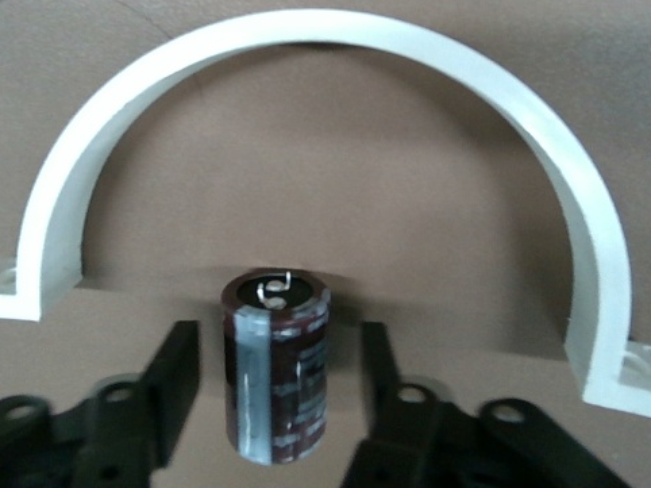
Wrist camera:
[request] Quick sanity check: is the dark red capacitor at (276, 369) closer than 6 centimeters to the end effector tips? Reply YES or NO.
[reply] YES
